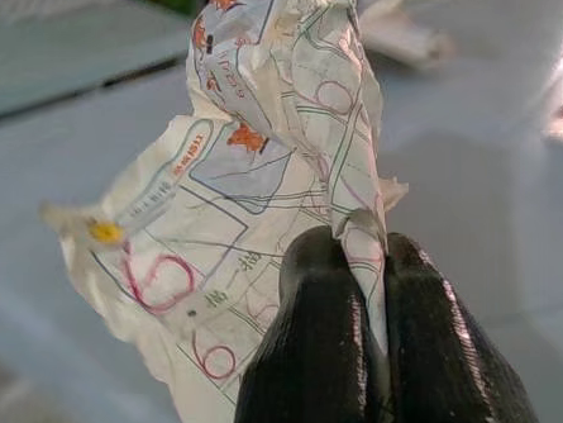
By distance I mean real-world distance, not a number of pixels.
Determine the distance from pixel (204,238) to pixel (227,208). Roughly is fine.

Roughly 1 centimeter

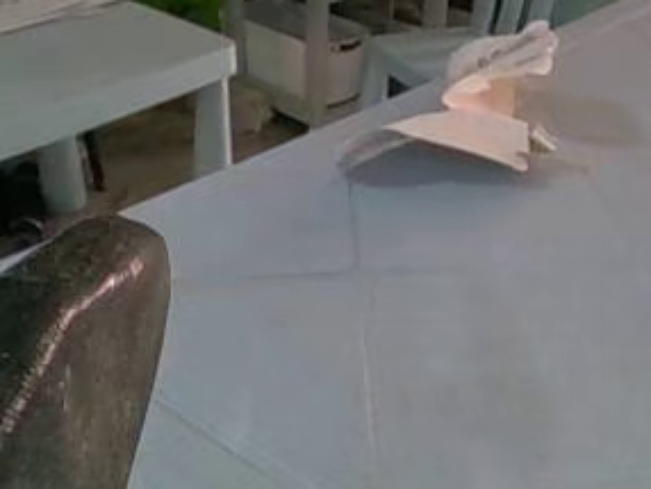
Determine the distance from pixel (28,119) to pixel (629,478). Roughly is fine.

Roughly 95 centimeters

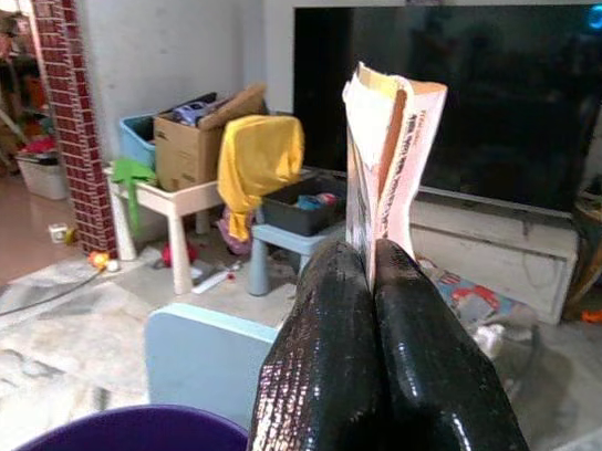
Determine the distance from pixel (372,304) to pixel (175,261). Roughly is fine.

Roughly 158 centimeters

